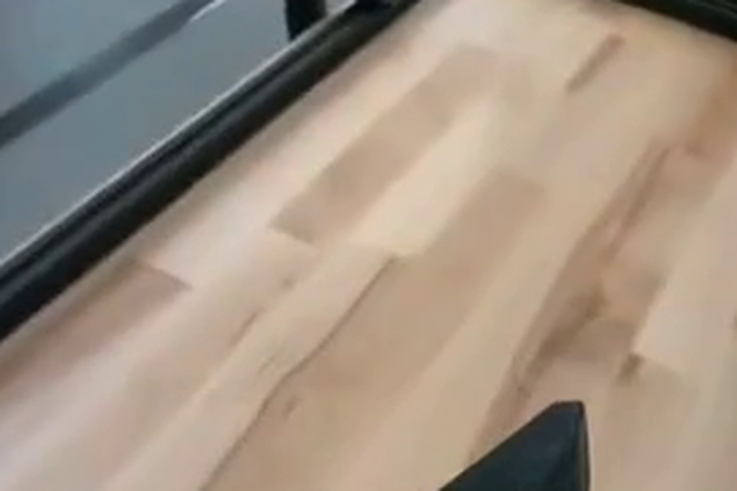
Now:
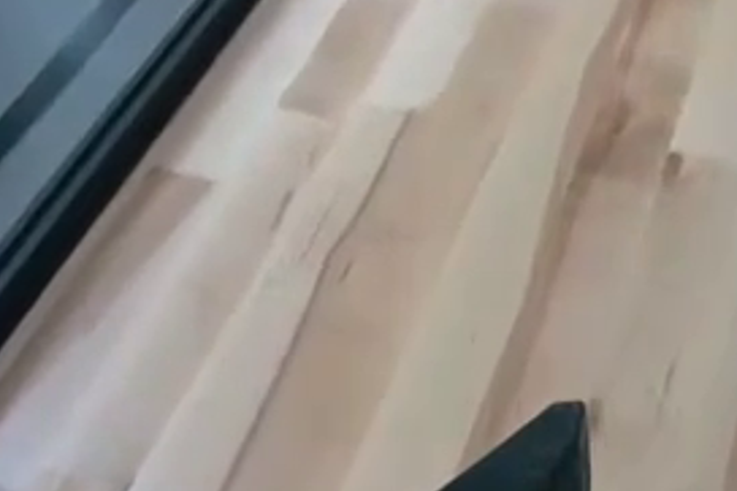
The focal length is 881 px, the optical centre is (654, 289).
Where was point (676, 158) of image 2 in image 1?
[635, 359]
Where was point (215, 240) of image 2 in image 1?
[171, 343]
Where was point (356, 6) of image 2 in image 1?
[367, 144]
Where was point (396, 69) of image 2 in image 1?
[391, 213]
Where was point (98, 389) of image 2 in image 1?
[8, 474]
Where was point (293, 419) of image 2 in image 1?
out of view
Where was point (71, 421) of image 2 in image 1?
out of view
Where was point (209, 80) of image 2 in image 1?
[209, 183]
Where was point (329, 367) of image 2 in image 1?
out of view
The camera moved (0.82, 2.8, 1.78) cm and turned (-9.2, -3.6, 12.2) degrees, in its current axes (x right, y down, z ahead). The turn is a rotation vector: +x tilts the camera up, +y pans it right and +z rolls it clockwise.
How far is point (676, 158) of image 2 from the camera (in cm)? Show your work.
In image 1: (635, 359)
Lens distortion: small
With the camera's turn undone = (635, 359) rotated by (9.2, 3.6, -12.2) degrees = (690, 215)
Parallax in y = 215 - 158 = 57 px
Pixels from centre = 215 - 289 = -74 px
Depth = (focal length * move down - pixels from centre * move ahead) / parallax = (881 * 2.8 - (-74) * 1.78) / 57 = (2466.8 - (-131.72)) / 57 = 2598.52 / 57 = 45.6 cm
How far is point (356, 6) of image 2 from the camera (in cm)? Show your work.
In image 1: (367, 144)
Lens distortion: small
With the camera's turn undone = (367, 144) rotated by (9.2, 3.6, -12.2) degrees = (379, 59)
Parallax in y = 59 - 6 = 53 px
Pixels from centre = 59 - 289 = -230 px
Depth = (focal length * move down - pixels from centre * move ahead) / parallax = (881 * 2.8 - (-230) * 1.78) / 53 = (2466.8 - (-409.4)) / 53 = 2876.2 / 53 = 54.3 cm
